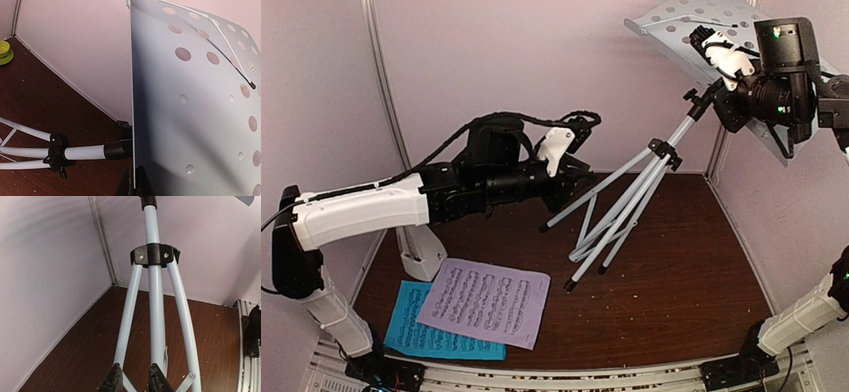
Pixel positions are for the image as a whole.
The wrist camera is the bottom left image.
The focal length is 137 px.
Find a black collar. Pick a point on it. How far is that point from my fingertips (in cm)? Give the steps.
Where the fingertips would meet: at (135, 369), depth: about 9.3 cm
Black collar: at (155, 255), depth: about 16.3 cm
Forward = object depth - fingertip depth = 16.3 - 9.3 = 7.0 cm
Right of the fingertips: about 2.6 cm
Down from the fingertips: about -10.6 cm
Distance = sqrt(forward^2 + right^2 + down^2) = sqrt(7.0^2 + 2.6^2 + (-10.6)^2) = 13.0 cm
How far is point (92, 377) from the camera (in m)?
0.400
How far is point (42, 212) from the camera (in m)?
0.388
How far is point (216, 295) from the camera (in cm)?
60.5
